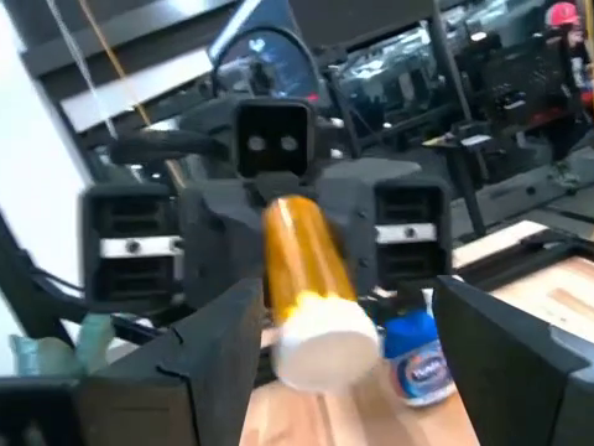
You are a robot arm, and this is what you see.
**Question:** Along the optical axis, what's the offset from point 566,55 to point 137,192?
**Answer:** -1.757 m

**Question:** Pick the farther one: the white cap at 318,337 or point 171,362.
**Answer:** the white cap at 318,337

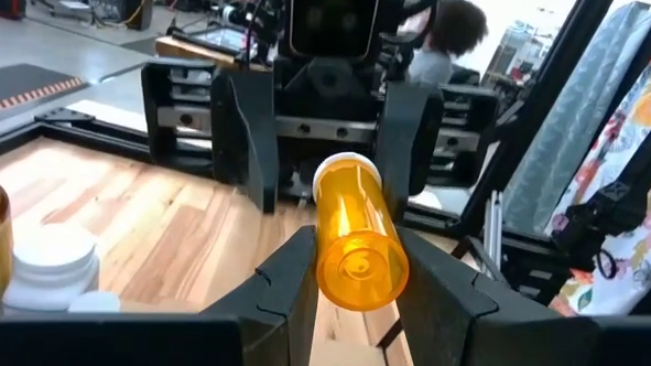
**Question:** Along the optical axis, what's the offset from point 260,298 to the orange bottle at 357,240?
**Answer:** 0.022 m

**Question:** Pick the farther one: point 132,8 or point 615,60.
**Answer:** point 132,8

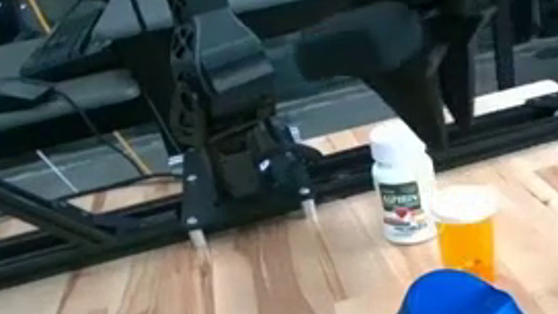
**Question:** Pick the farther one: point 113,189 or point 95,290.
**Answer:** point 113,189

